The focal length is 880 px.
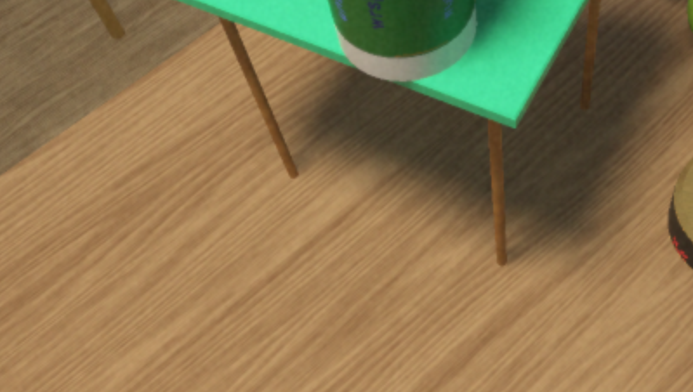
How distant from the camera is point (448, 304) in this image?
51.0cm

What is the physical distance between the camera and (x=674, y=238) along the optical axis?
49.3cm

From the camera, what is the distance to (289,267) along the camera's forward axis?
54.2 cm

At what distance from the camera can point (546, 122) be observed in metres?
0.564

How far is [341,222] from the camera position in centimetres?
55.2

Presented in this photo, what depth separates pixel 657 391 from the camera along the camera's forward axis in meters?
0.460
